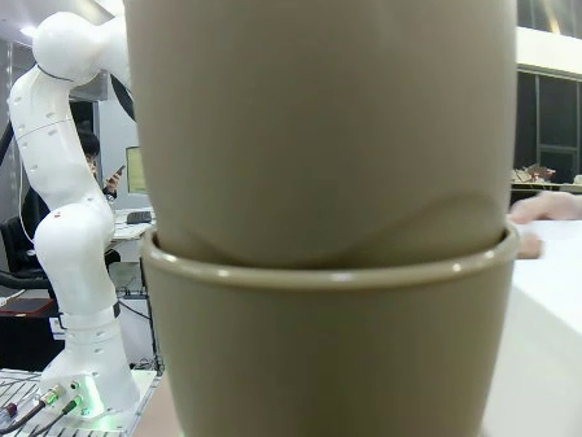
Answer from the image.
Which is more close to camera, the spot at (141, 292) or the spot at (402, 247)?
the spot at (402, 247)
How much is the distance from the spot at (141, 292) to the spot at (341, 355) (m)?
approximately 2.602 metres
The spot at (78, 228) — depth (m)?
approximately 0.692 metres
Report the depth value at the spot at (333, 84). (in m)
approximately 0.061 metres
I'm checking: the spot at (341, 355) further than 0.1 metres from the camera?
no
